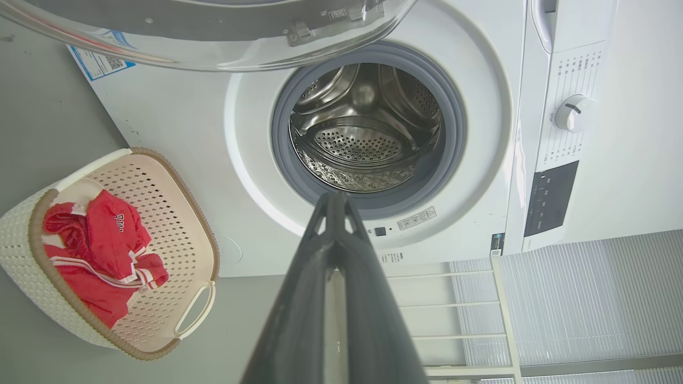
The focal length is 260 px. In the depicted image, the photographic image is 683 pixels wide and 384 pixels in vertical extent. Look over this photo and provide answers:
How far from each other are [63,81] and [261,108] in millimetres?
357

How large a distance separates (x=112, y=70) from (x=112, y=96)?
0.05 meters

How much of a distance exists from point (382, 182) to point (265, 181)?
0.25m

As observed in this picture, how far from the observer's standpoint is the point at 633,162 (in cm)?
46.0

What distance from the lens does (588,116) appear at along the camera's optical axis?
0.39m

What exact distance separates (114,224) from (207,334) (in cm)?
41.0

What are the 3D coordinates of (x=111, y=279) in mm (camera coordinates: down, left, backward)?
(143, 347, -389)

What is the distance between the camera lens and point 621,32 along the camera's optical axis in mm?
345

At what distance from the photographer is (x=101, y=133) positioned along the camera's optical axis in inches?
19.54

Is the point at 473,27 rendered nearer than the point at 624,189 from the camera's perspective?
Yes

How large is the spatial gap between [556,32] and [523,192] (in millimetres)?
265

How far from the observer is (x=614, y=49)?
1.174 ft

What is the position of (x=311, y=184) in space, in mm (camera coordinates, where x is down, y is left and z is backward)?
(-2, 58, -557)

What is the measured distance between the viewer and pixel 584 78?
14.80 inches

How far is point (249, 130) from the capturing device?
1.603 feet

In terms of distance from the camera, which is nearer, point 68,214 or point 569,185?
point 68,214

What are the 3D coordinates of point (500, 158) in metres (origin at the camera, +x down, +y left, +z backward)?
(-0.047, -0.278, -0.451)

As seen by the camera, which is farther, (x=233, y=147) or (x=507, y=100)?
(x=233, y=147)

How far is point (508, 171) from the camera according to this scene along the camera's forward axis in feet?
1.50

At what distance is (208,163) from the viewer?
519 millimetres

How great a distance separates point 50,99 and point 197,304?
17.35 inches
